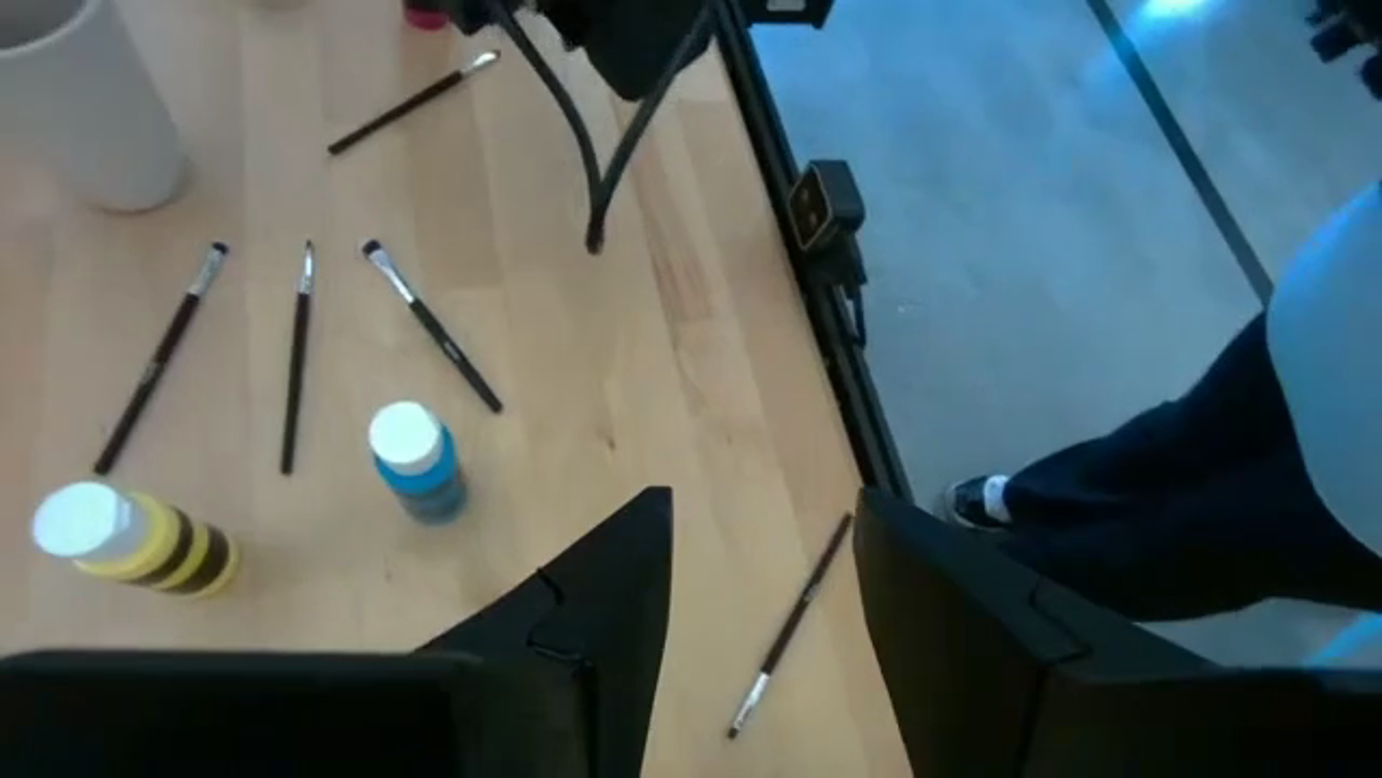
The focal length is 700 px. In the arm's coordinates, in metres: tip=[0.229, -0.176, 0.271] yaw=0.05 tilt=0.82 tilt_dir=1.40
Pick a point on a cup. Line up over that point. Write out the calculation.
Cup: at (83, 111)
Going straight down, the gripper lands at: (596, 663)
Error right in the image ≈ -0.263 m
Error up in the image ≈ 0.231 m
Image right, in the arm's axes = (cos(yaw), sin(yaw)) = (cos(0.05), sin(0.05)) = (0.999, 0.050)
Image up, in the arm's axes = (-sin(yaw), cos(yaw)) = (-0.050, 0.999)
Move = error right × image right + error up × image up = -0.263 × (0.999, 0.050) + 0.231 × (-0.050, 0.999) = (-0.274, 0.218) m
Goal = tip + move = (0.229, -0.176) + (-0.274, 0.218) = (-0.045, 0.042) m
Distance to move = √((-0.274)² + 0.218²) = 0.350 m
Already lined up (within 0.02 m)? 0.350 ≥ 0.02, so no
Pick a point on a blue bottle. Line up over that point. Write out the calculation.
Blue bottle: at (411, 435)
Going straight down, the gripper lands at: (596, 663)
Error right in the image ≈ -0.089 m
Error up in the image ≈ 0.078 m
Image right, in the arm's axes = (cos(yaw), sin(yaw)) = (cos(0.05), sin(0.05)) = (0.999, 0.050)
Image up, in the arm's axes = (-sin(yaw), cos(yaw)) = (-0.050, 0.999)
Move = error right × image right + error up × image up = -0.089 × (0.999, 0.050) + 0.078 × (-0.050, 0.999) = (-0.093, 0.073) m
Goal = tip + move = (0.229, -0.176) + (-0.093, 0.073) = (0.136, -0.103) m
Distance to move = √((-0.093)² + 0.073²) = 0.118 m
Already lined up (within 0.02 m)? 0.118 ≥ 0.02, so no
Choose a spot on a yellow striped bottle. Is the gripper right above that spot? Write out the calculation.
Yellow striped bottle: at (132, 541)
Going straight down, the gripper lands at: (596, 663)
Error right in the image ≈ -0.185 m
Error up in the image ≈ 0.033 m
Image right, in the arm's axes = (cos(yaw), sin(yaw)) = (cos(0.05), sin(0.05)) = (0.999, 0.050)
Image up, in the arm's axes = (-sin(yaw), cos(yaw)) = (-0.050, 0.999)
Move = error right × image right + error up × image up = -0.185 × (0.999, 0.050) + 0.033 × (-0.050, 0.999) = (-0.186, 0.024) m
Goal = tip + move = (0.229, -0.176) + (-0.186, 0.024) = (0.043, -0.152) m
Distance to move = √((-0.186)² + 0.024²) = 0.188 m
Lined up (within 0.02 m)? 0.188 ≥ 0.02, so no
